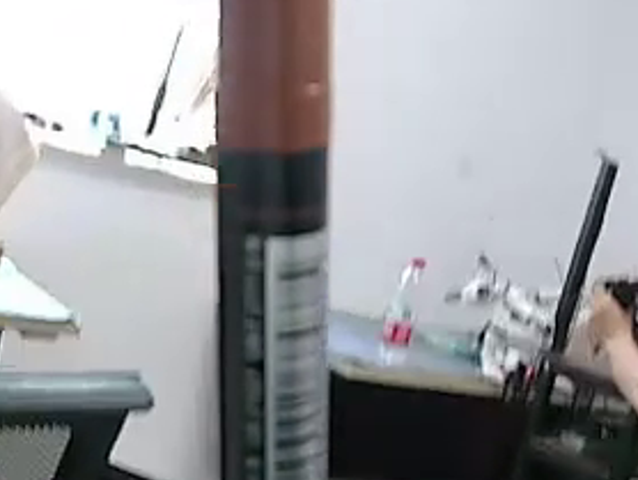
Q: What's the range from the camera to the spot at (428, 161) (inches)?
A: That's 102.9in.
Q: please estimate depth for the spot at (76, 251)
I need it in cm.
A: Its depth is about 226.6cm.
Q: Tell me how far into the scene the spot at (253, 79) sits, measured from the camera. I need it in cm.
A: The depth is 10.2cm.
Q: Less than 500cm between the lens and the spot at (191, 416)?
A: yes
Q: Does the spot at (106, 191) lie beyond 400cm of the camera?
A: no
